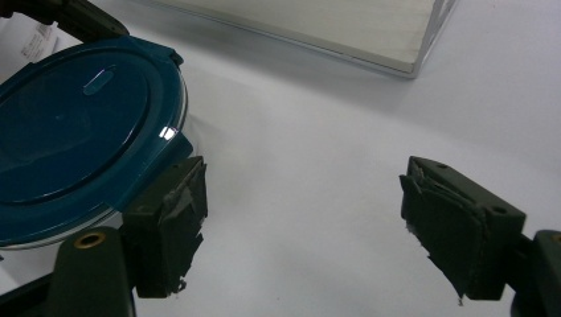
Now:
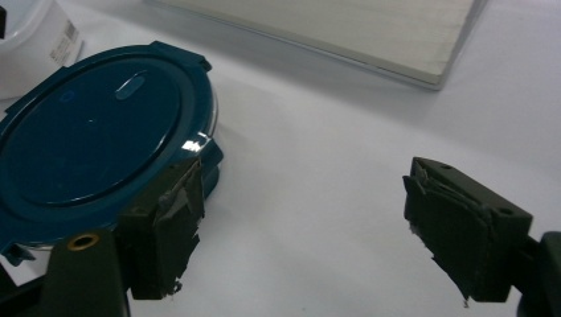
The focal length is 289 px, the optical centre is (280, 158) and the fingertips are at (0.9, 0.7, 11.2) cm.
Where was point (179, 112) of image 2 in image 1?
[147, 106]
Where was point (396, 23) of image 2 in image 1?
[371, 12]
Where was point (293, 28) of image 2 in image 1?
[268, 20]
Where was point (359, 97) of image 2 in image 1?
[335, 87]
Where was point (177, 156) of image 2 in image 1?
[146, 150]
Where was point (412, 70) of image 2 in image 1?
[386, 59]
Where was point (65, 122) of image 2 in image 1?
[31, 119]
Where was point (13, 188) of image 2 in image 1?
out of view
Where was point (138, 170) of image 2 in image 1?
[106, 165]
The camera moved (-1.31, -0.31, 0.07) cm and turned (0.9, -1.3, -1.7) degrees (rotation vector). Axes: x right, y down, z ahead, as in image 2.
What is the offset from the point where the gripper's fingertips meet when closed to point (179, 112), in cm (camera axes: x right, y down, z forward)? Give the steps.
Match in image 1: (147, 106)
Lens distortion: small
Without the rotation = (147, 106) rotated by (-0.9, 1.3, 1.7) degrees = (157, 107)
Parallax in x = 157 - 179 = -22 px
Pixels from centre = 157 - 280 = -123 px
Depth = (focal length * move right - pixels from centre * move ahead) / parallax = (289 * (-1.31) - (-123) * 0.07) / (-22) = (-378.59 - (-8.61)) / (-22) = -369.98 / (-22) = 16.8 cm
Right of the camera = (x - centre x) * depth / focal length = (179 - 280) * 16.8 / 289 = -5.9 cm
Down from the camera = (y - centre y) * depth / focal length = (112 - 158) * 16.8 / 289 = -2.7 cm
From the fingertips = (right, down, depth) - fingertips = (-5.9, -2.7, 16.8) - (0.9, 0.7, 11.2) = (-6.8, -3.4, 5.6) cm
Between the fingers? no
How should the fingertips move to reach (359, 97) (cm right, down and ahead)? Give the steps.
Match in image 1: (335, 87)
Lens distortion: small
Without the rotation = (335, 87) rotated by (-0.9, 1.3, 1.7) degrees = (344, 93)
Parallax in x = 344 - 359 = -15 px
Pixels from centre = 344 - 280 = 64 px
Depth = (focal length * move right - pixels from centre * move ahead) / parallax = (289 * (-1.31) - 64 * 0.07) / (-15) = (-378.59 - 4.48) / (-15) = -383.07 / (-15) = 25.5 cm
Right of the camera = (x - centre x) * depth / focal length = (359 - 280) * 25.5 / 289 = 7.0 cm
Down from the camera = (y - centre y) * depth / focal length = (97 - 158) * 25.5 / 289 = -5.4 cm
From the fingertips = (right, down, depth) - fingertips = (7.0, -5.4, 25.5) - (0.9, 0.7, 11.2) = (6.1, -6.1, 14.3) cm
Between the fingers? no
